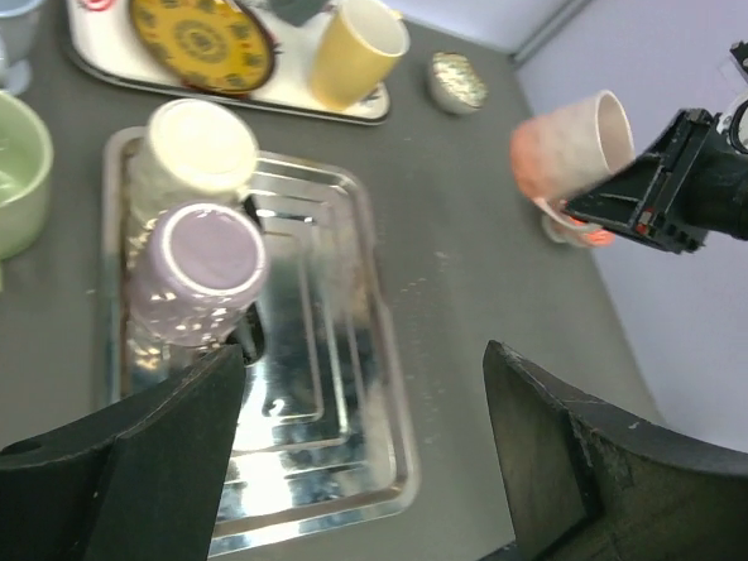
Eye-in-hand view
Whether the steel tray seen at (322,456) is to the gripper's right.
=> No
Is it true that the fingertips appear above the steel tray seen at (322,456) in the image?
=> Yes
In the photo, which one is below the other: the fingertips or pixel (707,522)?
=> Pixel (707,522)
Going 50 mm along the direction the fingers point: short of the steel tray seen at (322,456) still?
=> Yes
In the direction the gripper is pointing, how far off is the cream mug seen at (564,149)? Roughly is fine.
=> 296 mm
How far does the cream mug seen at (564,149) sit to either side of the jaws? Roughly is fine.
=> Right by 177 mm
